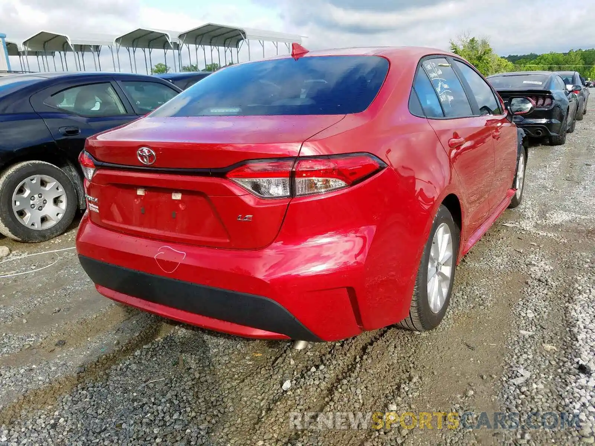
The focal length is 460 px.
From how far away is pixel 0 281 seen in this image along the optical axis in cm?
359

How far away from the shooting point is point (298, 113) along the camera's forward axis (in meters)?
2.08

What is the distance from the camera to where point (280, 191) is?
1.76 meters

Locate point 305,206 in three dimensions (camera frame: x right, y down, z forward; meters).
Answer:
(0.03, -0.06, 1.75)

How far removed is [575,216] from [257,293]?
416cm

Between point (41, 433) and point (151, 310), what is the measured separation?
673 millimetres

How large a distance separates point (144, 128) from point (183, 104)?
1.53 feet

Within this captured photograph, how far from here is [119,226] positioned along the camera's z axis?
87.3 inches

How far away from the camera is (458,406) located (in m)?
2.03

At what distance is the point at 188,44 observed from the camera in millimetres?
25625

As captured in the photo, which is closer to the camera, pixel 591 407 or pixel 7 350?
pixel 591 407

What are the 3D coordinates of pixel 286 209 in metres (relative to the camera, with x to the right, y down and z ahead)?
(-0.04, -0.05, 1.76)

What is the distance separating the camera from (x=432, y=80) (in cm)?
274

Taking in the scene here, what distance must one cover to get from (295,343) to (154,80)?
4.28 metres

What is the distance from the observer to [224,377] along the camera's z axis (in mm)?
2332

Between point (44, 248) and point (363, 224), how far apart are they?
3.58 metres

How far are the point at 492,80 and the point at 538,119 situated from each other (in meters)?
1.34

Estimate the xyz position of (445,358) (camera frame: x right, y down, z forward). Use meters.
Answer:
(0.78, 0.71, 2.39)

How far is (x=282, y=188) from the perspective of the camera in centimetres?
176

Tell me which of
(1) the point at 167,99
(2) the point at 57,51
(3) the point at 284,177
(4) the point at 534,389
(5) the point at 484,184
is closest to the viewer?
(3) the point at 284,177

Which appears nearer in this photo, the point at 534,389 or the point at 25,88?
the point at 534,389

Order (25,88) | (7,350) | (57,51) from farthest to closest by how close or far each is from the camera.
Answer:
(57,51) > (25,88) > (7,350)

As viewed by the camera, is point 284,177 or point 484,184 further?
point 484,184
